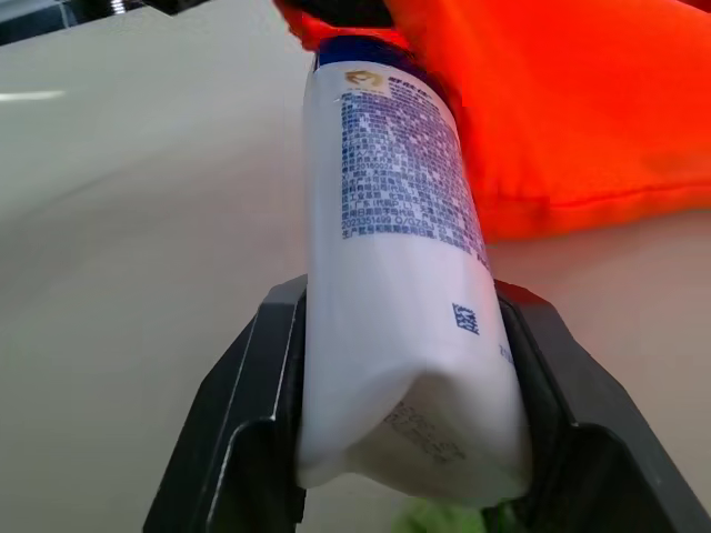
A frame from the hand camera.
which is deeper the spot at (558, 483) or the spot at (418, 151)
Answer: The spot at (418, 151)
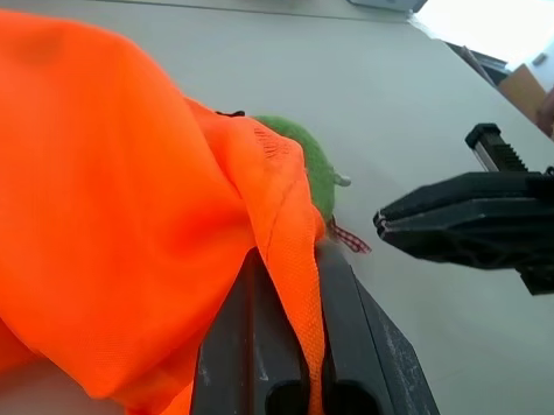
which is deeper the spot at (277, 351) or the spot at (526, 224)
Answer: The spot at (526, 224)
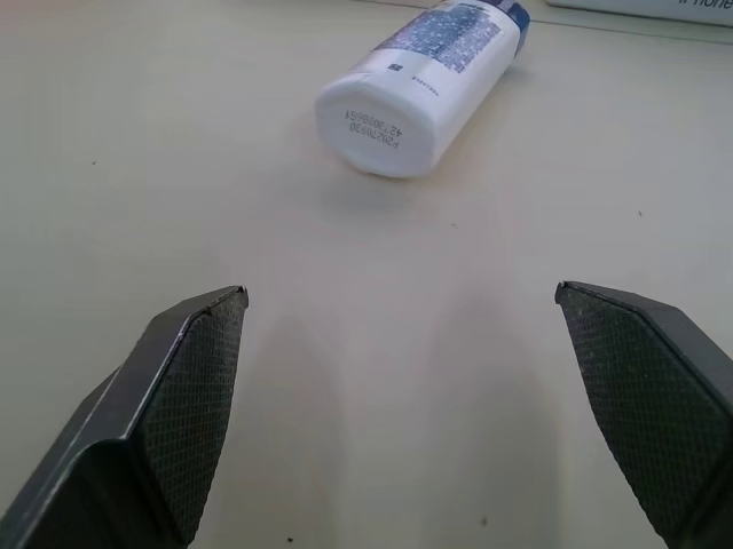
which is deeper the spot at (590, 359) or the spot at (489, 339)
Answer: The spot at (489, 339)
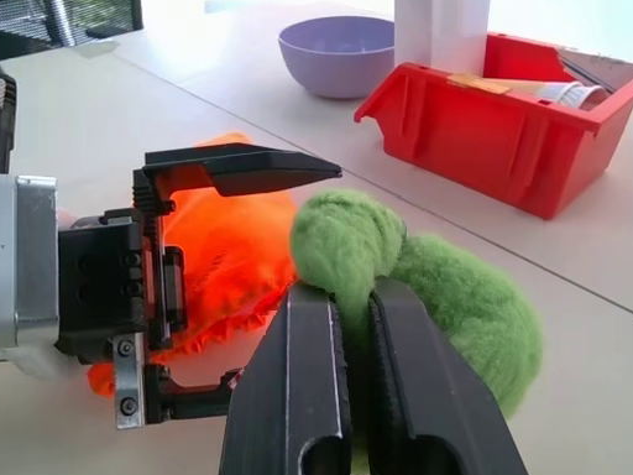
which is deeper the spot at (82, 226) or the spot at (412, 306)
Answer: The spot at (82, 226)
